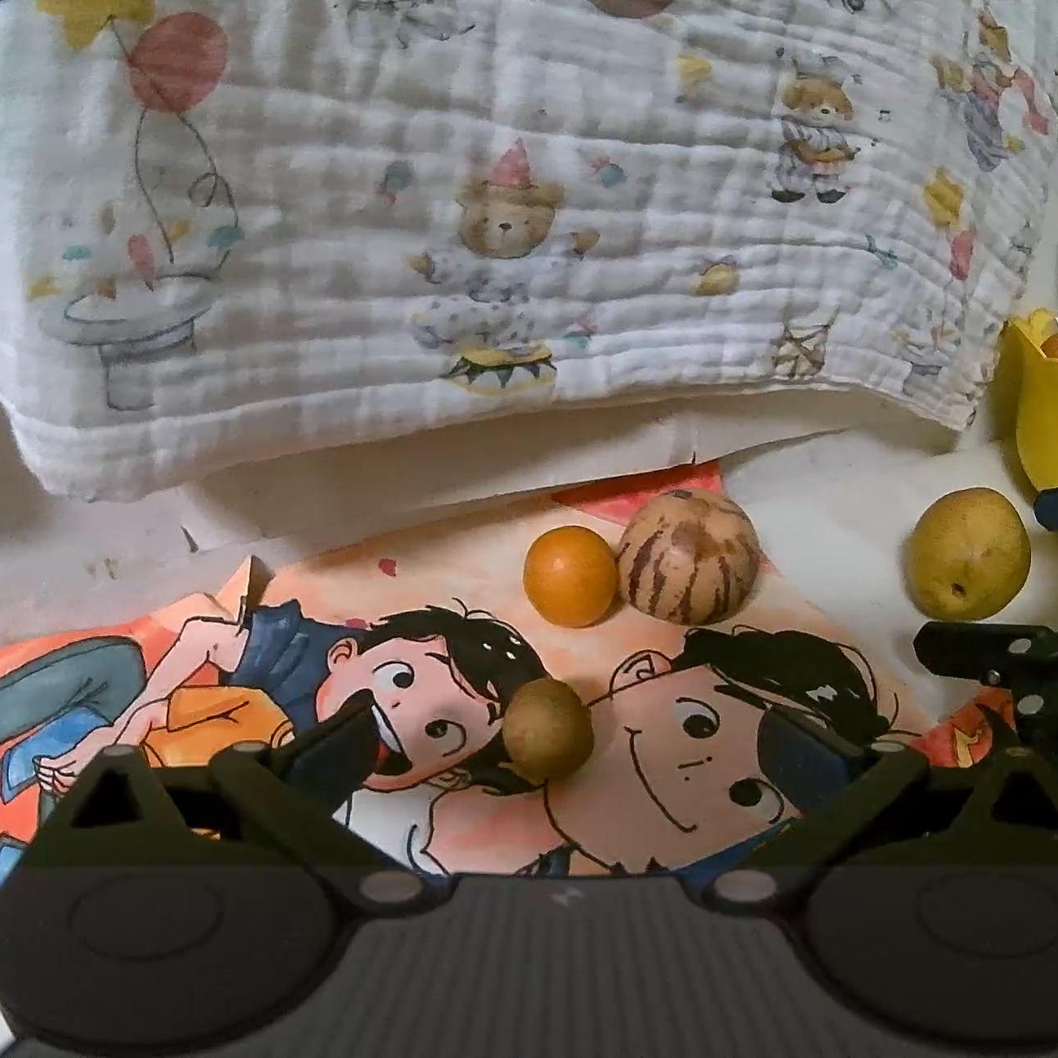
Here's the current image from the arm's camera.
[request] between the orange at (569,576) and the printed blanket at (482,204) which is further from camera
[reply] orange
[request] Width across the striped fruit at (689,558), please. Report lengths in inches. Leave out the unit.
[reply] 2.0
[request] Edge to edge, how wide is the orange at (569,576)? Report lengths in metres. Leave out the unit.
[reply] 0.034
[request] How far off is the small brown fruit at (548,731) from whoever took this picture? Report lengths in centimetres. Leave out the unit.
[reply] 16.0
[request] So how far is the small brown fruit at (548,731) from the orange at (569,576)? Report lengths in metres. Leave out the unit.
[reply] 0.062
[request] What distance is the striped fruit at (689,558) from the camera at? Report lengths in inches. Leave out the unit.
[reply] 7.8
